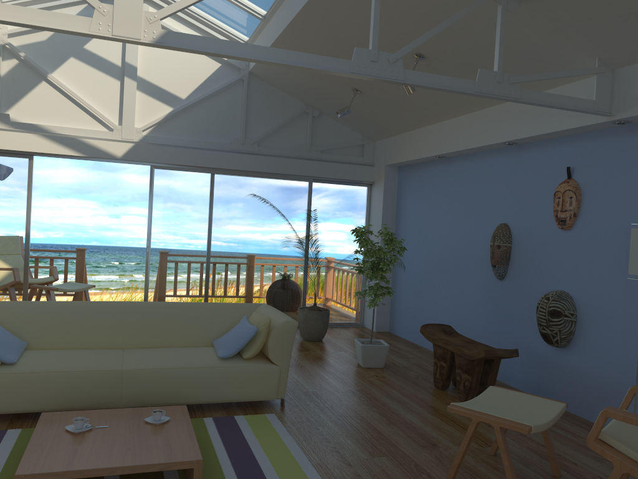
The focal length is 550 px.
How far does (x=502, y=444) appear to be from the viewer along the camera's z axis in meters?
2.78

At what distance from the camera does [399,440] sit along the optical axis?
357 centimetres

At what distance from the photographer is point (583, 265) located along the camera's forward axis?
429cm

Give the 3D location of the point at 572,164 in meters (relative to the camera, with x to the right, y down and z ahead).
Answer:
(2.04, -0.60, 4.44)

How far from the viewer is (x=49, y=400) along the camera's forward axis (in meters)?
3.51

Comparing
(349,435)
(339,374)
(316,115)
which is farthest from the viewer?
(316,115)

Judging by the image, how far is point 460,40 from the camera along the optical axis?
4.29m

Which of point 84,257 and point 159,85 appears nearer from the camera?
point 159,85

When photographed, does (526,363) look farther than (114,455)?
Yes

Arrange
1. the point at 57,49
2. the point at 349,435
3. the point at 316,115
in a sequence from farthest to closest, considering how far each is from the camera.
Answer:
the point at 316,115 > the point at 57,49 > the point at 349,435

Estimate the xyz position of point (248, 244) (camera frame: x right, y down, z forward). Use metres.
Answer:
(-0.90, 0.07, 7.09)

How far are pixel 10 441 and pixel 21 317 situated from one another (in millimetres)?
1148

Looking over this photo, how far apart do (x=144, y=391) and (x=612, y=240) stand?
349cm

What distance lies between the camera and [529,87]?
454 cm

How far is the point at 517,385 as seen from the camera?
4.94 metres

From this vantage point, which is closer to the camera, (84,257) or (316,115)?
(316,115)

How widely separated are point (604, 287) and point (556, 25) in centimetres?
190

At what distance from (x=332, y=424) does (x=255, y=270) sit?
357 cm

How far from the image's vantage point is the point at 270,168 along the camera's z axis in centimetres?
707

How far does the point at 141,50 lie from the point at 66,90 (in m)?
0.99

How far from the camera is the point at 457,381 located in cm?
454

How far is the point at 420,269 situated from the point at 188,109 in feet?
11.3

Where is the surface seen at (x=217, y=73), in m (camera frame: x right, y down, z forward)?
(-1.27, -2.07, 6.90)
